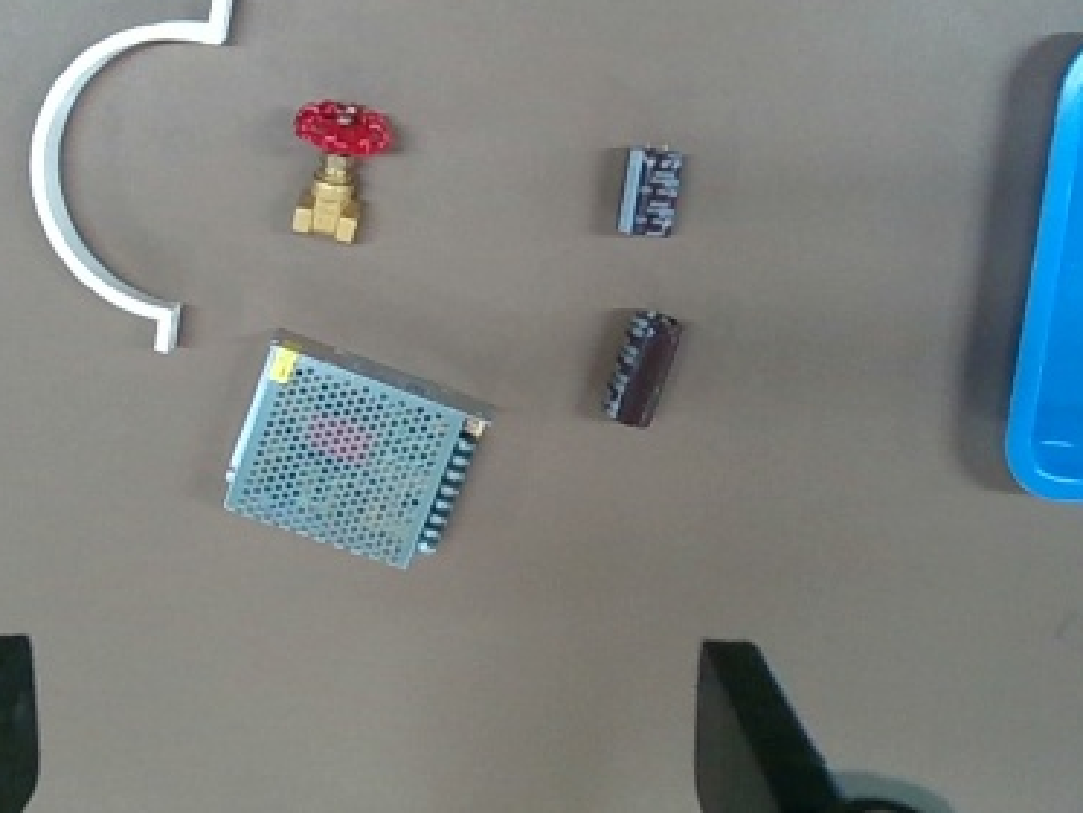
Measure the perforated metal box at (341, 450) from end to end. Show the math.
True size ≈ 12.7 cm
Opposite edges: (248, 417), (459, 492)
Size in the image = √((459 - 248)² + (492 - 417)²) = 224 px
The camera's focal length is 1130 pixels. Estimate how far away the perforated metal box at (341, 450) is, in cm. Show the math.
Distance from the camera = focal length · true size / size in the image = 1130 · 12.7 / 224 = 64.1 cm
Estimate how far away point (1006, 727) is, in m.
0.696
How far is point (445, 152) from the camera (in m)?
0.633
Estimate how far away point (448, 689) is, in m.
0.692
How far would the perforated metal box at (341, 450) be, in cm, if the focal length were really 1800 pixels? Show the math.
Distance from the camera = focal length · true size / size in the image = 1800 · 12.7 / 224 = 102.1 cm
